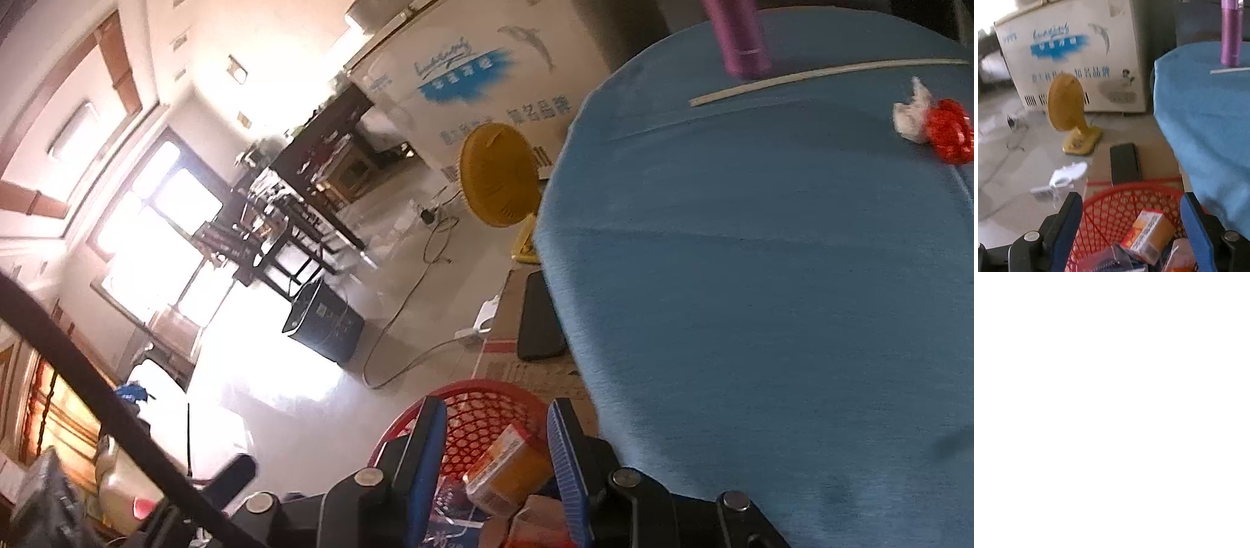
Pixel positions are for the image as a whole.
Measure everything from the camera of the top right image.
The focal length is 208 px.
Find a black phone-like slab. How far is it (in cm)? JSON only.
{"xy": [1125, 161], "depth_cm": 54.1}
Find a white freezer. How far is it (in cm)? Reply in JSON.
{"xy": [1076, 50], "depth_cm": 116.4}
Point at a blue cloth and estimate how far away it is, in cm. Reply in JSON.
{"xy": [1248, 131], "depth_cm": 31.9}
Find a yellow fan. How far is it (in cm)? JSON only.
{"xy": [1070, 110], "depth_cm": 113.1}
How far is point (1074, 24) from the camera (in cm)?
104.7
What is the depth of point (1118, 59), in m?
1.148
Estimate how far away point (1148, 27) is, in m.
1.271
